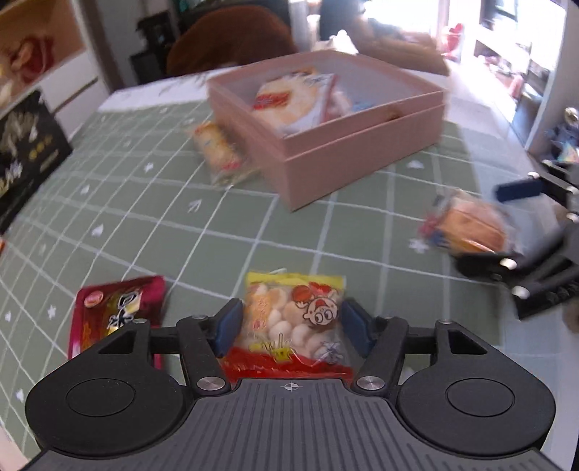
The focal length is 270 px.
(1) Tell me the distance from the viewpoint to the spot at 439,114. Use cm. Answer in JSON.
Solution: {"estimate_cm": 22.9}
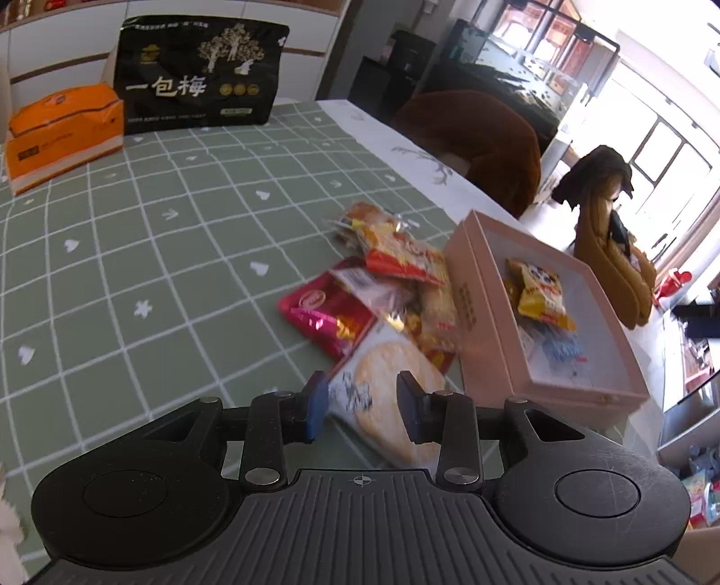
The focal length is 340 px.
(2) Tell me the distance from the viewpoint to the spot at 570,269. Use cm. Answer in JSON.
Solution: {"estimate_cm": 36.1}
